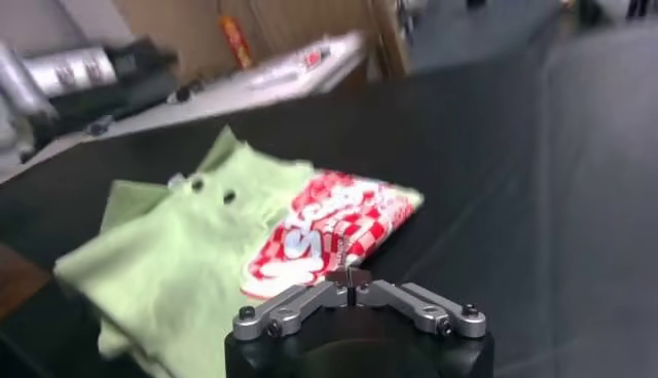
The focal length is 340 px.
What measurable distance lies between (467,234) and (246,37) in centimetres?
153.5

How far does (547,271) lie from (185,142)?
26.75 inches

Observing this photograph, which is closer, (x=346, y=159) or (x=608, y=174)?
(x=608, y=174)

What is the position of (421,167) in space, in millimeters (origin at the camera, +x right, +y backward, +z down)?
(82, -308, -24)

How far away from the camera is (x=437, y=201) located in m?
0.26

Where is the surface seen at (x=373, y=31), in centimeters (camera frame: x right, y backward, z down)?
(14.2, -111.1, -53.7)

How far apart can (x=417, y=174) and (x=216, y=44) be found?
5.684 ft

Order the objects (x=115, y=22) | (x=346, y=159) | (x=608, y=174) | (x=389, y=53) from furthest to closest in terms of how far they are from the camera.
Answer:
1. (x=115, y=22)
2. (x=389, y=53)
3. (x=346, y=159)
4. (x=608, y=174)

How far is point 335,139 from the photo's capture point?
42.6cm

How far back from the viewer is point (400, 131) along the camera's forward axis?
1.227ft

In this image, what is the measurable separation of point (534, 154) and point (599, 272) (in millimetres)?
113

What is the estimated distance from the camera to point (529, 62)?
1.218 feet

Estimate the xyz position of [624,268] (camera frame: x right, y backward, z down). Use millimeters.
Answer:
(151, -173, 38)

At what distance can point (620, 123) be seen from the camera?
250 mm

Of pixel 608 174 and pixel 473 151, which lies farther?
pixel 473 151

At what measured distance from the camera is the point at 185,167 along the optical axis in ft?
1.91

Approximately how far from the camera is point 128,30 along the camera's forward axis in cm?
174.2

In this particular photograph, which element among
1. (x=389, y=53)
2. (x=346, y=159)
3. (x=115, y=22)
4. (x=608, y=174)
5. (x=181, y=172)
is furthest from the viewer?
(x=115, y=22)

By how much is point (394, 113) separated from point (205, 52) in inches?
65.57

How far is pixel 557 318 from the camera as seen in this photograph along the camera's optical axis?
0.17 metres

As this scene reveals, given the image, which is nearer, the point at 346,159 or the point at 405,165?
the point at 405,165

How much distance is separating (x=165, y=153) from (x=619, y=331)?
746 mm

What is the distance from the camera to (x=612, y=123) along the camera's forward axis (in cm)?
25.3
